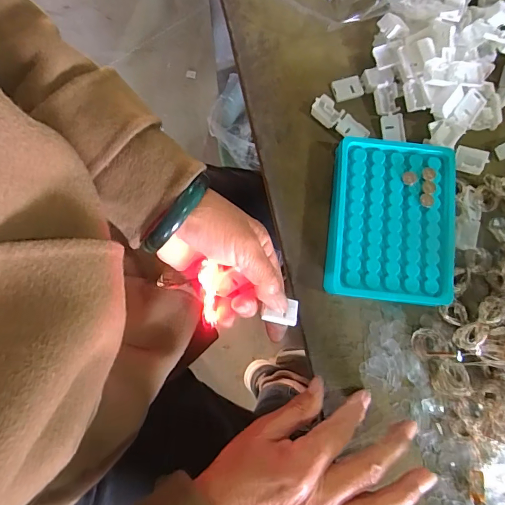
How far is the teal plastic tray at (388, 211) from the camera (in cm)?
32.9
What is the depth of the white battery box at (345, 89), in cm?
36.0
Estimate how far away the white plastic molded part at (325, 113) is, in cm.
35.1
